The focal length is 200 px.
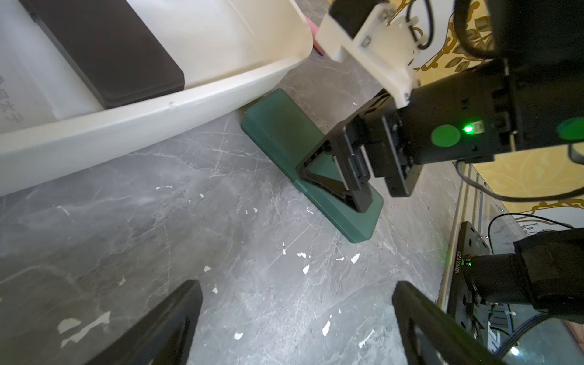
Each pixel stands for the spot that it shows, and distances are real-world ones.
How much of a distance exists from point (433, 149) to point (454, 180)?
0.437m

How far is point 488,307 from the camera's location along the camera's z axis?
1.049 ft

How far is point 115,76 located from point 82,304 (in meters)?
0.158

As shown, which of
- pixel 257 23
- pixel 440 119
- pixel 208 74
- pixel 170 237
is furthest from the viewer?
pixel 257 23

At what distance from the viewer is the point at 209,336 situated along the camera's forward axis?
0.157 metres

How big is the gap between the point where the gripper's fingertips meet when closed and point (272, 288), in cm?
11.0

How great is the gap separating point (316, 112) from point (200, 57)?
0.169 metres

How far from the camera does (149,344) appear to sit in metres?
0.066

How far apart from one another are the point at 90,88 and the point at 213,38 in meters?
0.153

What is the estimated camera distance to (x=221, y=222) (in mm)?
191

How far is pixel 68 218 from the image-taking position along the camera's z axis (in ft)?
0.469

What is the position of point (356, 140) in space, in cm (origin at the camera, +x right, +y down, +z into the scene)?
(4.5, -2.4, 14.8)

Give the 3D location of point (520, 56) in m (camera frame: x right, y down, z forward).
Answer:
(0.106, -0.053, 0.095)

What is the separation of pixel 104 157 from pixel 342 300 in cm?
24.8

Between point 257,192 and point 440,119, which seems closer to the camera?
point 440,119

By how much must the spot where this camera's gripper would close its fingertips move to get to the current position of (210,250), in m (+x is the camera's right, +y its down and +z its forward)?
(-0.073, 0.010, 0.084)

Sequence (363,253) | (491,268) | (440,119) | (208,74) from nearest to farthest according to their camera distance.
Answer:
(440,119)
(208,74)
(363,253)
(491,268)

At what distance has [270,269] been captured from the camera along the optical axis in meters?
0.197

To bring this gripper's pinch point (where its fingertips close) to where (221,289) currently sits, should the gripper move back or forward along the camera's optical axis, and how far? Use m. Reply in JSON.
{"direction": "forward", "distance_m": 0.077}

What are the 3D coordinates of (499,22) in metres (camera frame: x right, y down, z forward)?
(0.093, -0.065, 0.092)

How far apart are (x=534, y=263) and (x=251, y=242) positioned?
1.205 ft

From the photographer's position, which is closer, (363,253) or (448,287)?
(363,253)

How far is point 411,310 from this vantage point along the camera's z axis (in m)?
0.083

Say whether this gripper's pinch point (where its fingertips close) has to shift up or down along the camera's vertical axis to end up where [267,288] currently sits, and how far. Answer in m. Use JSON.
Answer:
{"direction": "down", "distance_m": 0.047}

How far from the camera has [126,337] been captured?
2.45 inches

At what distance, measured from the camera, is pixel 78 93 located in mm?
168

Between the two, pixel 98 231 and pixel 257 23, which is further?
pixel 257 23
